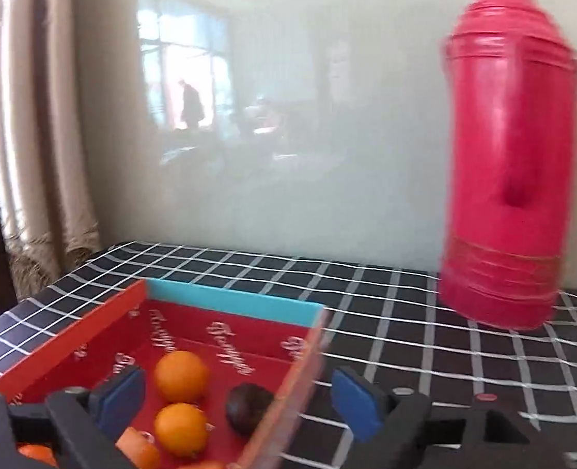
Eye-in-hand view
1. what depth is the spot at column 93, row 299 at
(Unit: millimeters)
407 millimeters
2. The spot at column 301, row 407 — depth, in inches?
9.6 inches
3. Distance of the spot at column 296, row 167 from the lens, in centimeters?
52.3 centimeters
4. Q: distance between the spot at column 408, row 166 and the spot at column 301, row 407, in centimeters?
34.1 centimeters
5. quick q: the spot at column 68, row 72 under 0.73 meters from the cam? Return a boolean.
true
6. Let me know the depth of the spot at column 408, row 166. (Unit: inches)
18.6 inches
